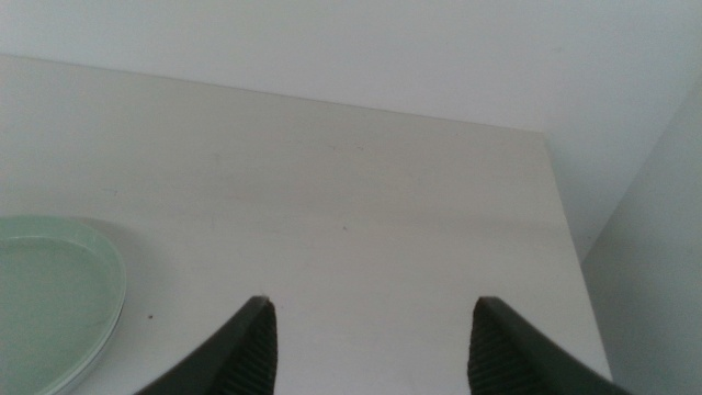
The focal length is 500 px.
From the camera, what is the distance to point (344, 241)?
0.47 meters

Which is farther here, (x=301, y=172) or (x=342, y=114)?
(x=342, y=114)

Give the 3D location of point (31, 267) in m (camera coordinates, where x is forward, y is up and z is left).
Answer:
(0.396, -0.056, 0.254)

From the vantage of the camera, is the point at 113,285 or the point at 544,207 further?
the point at 544,207

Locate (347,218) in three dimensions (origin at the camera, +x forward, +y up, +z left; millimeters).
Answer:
(487, -22, 4)

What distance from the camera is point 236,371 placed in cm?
8.3

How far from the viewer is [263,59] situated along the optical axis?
61.7cm

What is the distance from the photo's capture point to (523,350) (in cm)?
8.9

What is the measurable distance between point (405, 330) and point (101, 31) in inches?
20.39

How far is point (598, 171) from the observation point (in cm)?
68.0

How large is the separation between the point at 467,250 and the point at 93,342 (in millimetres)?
321

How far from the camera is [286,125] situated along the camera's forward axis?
0.59 m

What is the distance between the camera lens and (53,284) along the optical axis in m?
0.39

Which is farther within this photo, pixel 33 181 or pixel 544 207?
pixel 544 207

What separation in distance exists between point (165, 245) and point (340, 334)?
17.6cm

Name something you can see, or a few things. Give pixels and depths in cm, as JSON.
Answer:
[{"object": "green bowl", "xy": [45, 291], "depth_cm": 38.2}]

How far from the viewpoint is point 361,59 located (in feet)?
1.98

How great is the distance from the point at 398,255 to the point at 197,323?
0.605 ft
